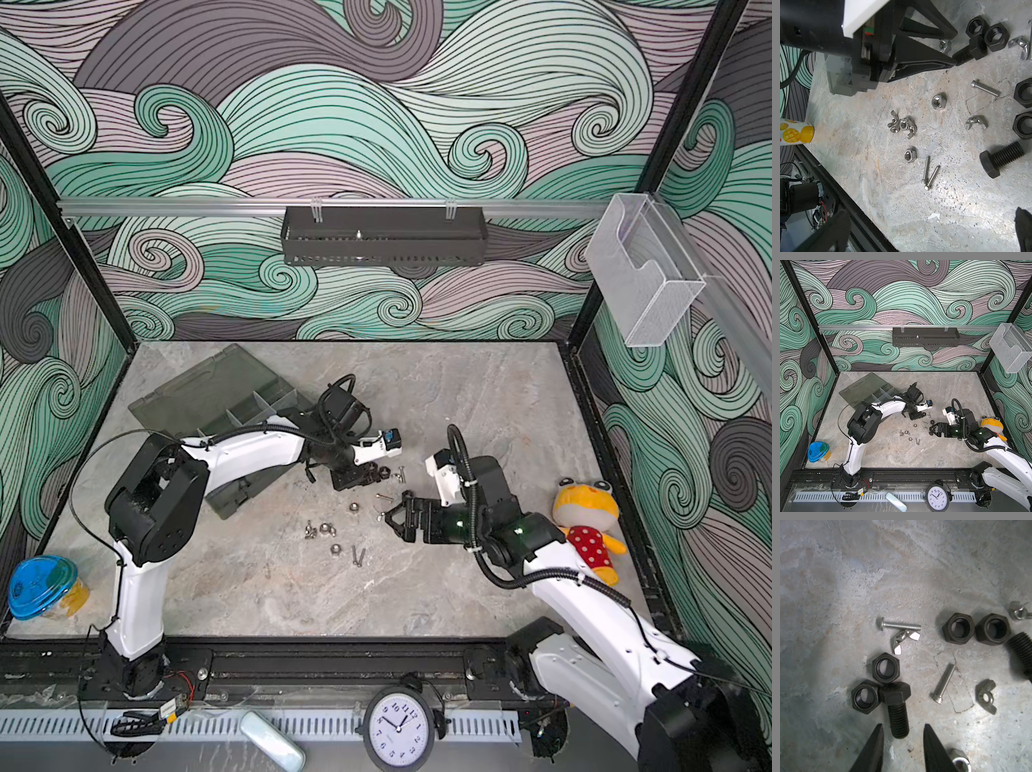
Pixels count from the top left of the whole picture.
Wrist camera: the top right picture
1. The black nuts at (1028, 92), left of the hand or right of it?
right
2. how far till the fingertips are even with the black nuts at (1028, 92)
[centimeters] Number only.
10.4
